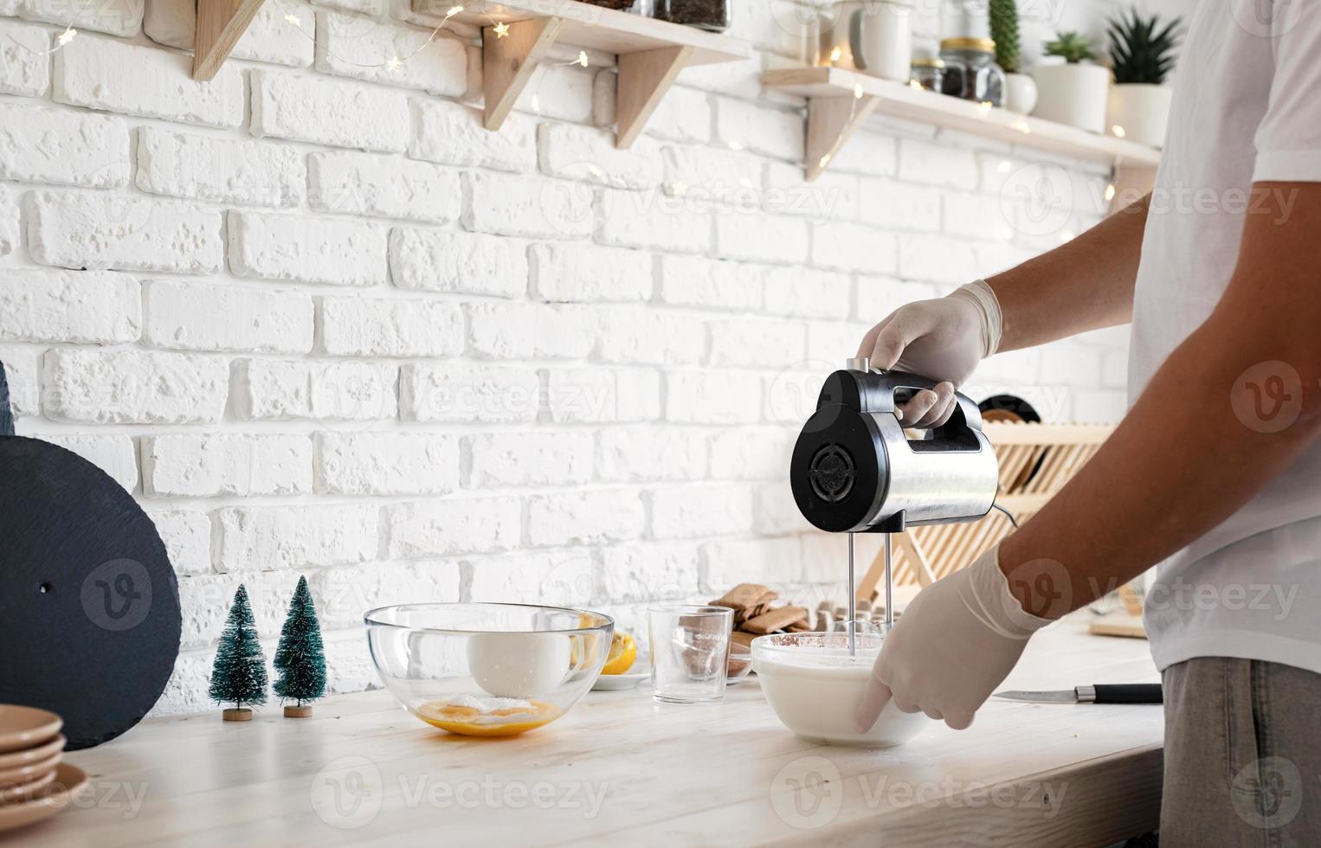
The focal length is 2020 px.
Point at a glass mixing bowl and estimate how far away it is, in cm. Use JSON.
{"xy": [487, 662], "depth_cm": 193.3}
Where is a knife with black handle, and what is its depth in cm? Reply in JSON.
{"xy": [1094, 695], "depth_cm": 212.8}
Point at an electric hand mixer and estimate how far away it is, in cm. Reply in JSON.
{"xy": [886, 465], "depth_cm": 190.6}
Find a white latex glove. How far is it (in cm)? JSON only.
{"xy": [950, 647], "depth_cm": 177.1}
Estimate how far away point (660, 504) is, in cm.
255.1
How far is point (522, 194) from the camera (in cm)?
237.5
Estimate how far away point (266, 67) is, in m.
2.145
